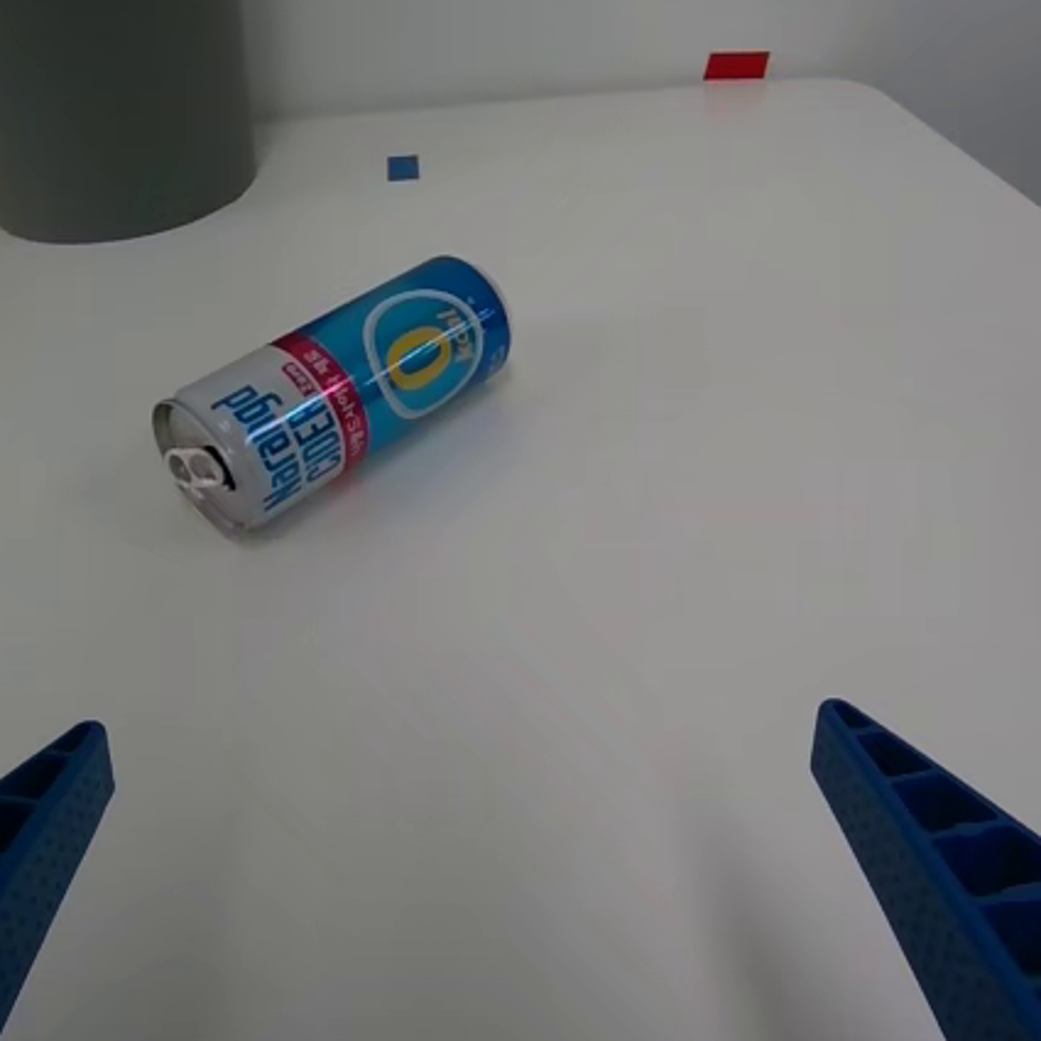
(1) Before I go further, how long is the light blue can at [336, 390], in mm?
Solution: 137 millimeters
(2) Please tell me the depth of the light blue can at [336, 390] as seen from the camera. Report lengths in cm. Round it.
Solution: 32 centimeters
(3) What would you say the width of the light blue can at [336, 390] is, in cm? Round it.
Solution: 5 centimeters
